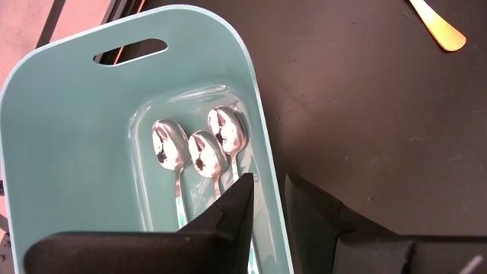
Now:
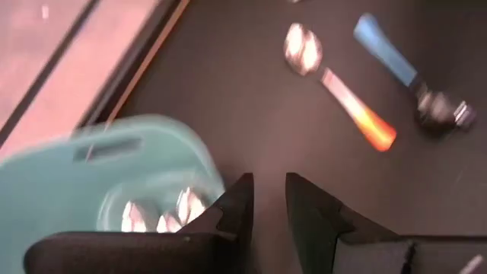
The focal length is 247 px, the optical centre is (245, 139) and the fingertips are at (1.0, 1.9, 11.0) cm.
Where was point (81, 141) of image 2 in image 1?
[94, 31]
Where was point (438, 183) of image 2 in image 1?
out of view
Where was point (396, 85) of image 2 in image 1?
out of view
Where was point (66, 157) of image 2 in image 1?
[81, 58]
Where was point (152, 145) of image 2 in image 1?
[181, 43]
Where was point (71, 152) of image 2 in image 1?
[86, 51]
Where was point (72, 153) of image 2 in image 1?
[88, 52]
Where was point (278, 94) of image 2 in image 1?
out of view
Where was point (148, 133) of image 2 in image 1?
[175, 22]
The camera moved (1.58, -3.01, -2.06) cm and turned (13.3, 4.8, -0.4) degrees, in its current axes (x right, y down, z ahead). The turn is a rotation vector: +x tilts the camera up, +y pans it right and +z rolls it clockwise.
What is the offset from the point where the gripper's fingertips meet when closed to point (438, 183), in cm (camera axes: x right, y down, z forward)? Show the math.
Same point in image 1: out of view, so can't triangulate
Depth by eye ≈ 24.7 cm
Right of the camera ≈ 19.6 cm
Down from the camera ≈ 4.5 cm
Offset = (right, down, depth) − fingertips = (19.6, 4.5, 24.7) − (1.0, 1.9, 11.0) = (18.6, 2.6, 13.7) cm
Would closing now pinch that exact spot? no
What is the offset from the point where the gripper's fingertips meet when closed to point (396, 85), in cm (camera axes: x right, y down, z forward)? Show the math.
Same point in image 1: out of view, so can't triangulate
Depth by eye ≈ 27.7 cm
Right of the camera = (x − centre x) × depth / focal length = (396 − 245) × 27.7 / 247 = 16.9 cm
Down from the camera = (y − centre y) × depth / focal length = (85 − 139) × 27.7 / 247 = -6.1 cm
Offset = (right, down, depth) − fingertips = (16.9, -6.1, 27.7) − (1.0, 1.9, 11.0) = (15.9, -8.0, 16.7) cm
Would closing now pinch that exact spot? no
